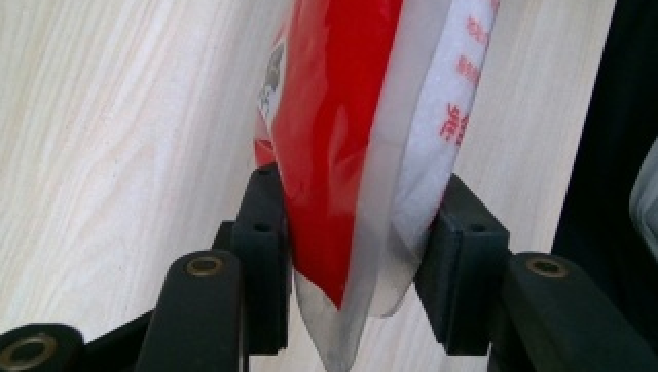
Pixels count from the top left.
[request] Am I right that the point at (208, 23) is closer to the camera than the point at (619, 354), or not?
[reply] Nope
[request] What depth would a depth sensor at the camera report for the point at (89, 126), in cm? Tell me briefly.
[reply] I'd say 26 centimetres.
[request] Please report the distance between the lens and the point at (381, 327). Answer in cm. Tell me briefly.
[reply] The point at (381, 327) sits about 25 centimetres away.
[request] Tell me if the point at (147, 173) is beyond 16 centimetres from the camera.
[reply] Yep
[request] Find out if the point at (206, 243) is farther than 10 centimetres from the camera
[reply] Yep
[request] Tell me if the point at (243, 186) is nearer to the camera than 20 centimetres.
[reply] Nope
